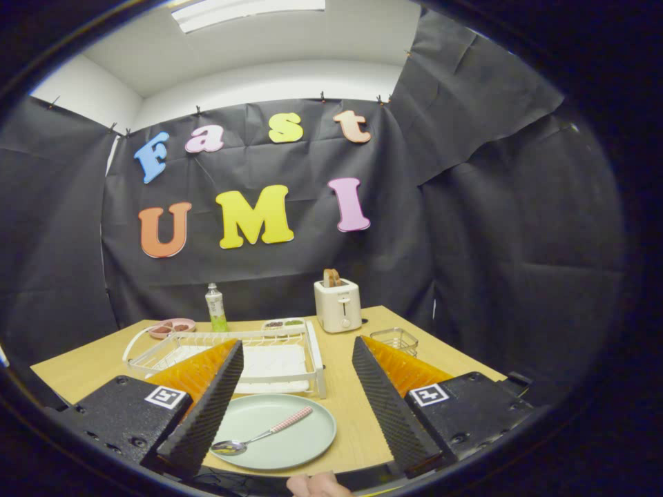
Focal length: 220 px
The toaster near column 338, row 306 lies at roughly 67.0 centimeters from the camera.
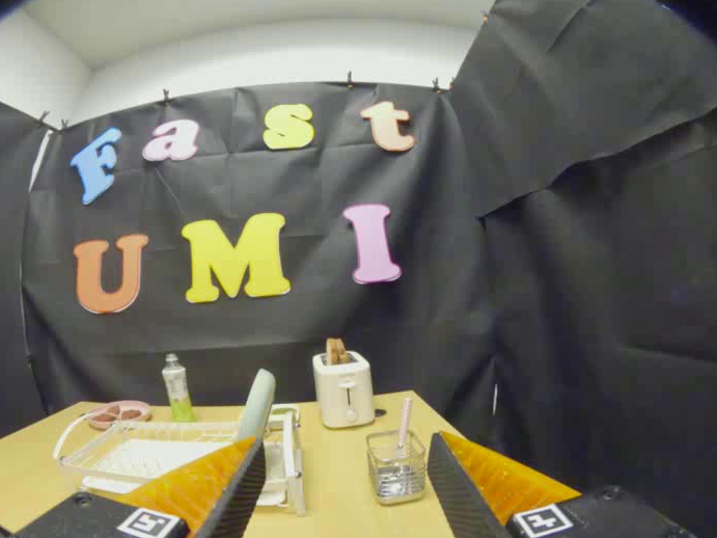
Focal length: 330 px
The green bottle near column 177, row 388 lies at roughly 72.0 centimeters from the camera.
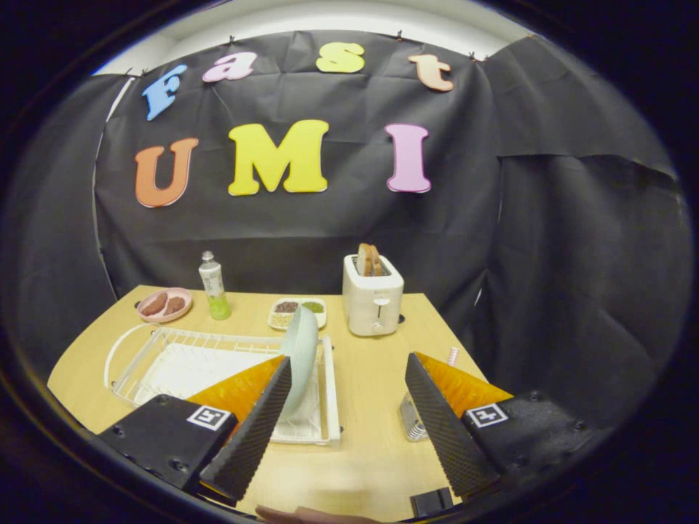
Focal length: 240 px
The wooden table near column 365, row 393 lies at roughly 38.4 centimeters from the camera.
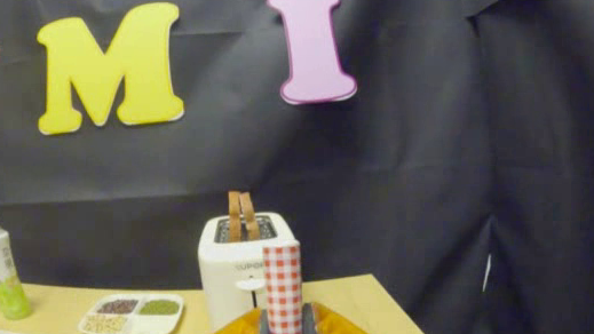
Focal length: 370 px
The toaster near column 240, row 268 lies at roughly 41.2 centimeters from the camera.
